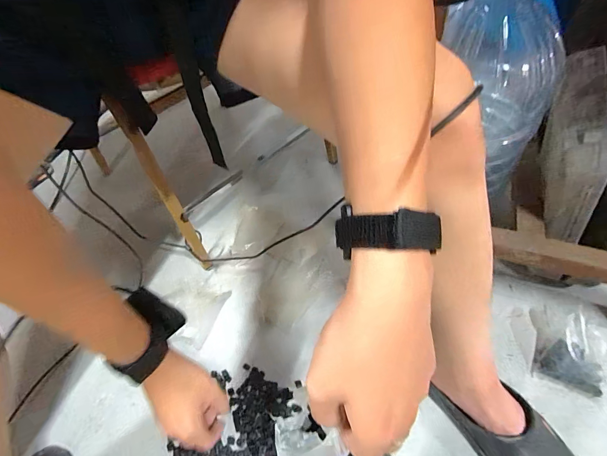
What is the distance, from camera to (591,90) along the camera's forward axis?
53.2cm

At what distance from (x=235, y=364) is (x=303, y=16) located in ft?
1.744

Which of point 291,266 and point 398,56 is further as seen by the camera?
point 291,266

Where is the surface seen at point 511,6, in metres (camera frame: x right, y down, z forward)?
(0.267, -0.285, 0.433)

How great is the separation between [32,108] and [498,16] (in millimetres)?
551

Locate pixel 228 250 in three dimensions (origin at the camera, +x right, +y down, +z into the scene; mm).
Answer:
(-175, 53, 754)

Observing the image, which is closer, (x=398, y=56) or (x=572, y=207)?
(x=398, y=56)

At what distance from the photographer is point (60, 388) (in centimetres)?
56.6

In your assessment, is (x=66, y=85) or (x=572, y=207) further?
(x=572, y=207)

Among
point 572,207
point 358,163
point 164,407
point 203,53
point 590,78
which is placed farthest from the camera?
point 590,78

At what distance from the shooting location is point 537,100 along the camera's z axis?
0.461 m

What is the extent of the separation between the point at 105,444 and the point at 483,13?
84.8cm

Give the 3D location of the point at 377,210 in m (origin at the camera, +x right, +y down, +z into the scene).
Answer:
(0.041, -0.010, 0.183)

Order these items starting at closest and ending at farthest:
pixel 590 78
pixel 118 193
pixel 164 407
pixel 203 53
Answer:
pixel 164 407 < pixel 203 53 < pixel 590 78 < pixel 118 193

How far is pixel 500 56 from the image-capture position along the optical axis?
436 mm

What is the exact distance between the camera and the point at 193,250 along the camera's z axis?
26.54 inches

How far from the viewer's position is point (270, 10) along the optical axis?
0.297m

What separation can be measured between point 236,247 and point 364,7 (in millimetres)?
559

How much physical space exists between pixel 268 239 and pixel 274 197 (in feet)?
0.474

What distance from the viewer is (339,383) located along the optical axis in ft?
0.629

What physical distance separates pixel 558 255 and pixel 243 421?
0.559 m

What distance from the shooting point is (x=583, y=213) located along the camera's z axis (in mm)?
488

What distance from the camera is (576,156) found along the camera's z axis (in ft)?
1.529
